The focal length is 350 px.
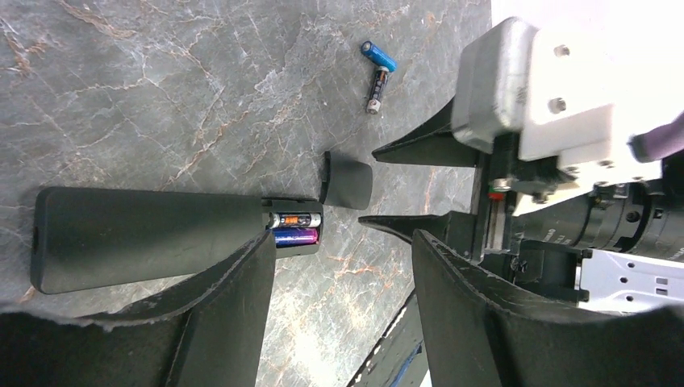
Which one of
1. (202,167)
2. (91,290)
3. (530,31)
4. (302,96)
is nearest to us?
(530,31)

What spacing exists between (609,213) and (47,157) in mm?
246

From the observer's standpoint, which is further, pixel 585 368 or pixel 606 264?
pixel 606 264

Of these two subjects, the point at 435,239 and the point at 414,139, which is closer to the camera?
the point at 435,239

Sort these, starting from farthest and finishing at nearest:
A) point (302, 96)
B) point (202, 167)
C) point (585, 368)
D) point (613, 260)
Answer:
point (613, 260)
point (302, 96)
point (202, 167)
point (585, 368)

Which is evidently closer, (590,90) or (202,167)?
(590,90)

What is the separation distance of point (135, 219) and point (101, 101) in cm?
4.9

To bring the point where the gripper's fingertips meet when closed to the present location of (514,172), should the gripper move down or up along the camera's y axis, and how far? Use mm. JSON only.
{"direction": "up", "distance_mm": 26}

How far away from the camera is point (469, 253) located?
16.9 cm

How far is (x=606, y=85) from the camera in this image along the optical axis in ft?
0.399

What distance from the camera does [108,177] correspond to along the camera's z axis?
0.143 metres

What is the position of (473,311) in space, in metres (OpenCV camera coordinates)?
(0.028, 0.026, 0.076)

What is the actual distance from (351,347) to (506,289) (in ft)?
0.779

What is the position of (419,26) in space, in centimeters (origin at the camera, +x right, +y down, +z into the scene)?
(7.4, -17.4, 35.9)

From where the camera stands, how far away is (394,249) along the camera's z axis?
1.127 feet

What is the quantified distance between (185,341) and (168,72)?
137 mm

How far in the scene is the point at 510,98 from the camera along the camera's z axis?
10.9 centimetres

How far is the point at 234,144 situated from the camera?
190mm

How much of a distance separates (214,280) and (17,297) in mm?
89

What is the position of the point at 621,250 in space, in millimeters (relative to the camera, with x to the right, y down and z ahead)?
(143, 29, 180)

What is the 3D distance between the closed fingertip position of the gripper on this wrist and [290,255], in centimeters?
7.9

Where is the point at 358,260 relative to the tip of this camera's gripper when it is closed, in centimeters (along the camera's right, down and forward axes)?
(1.1, 3.6, 14.4)

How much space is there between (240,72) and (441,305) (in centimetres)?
15.9

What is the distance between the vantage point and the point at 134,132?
15.0cm

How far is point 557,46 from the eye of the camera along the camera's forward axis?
0.116 m

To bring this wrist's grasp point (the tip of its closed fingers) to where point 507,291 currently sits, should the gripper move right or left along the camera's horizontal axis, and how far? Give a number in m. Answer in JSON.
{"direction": "right", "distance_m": 0.041}

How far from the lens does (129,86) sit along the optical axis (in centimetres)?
14.7
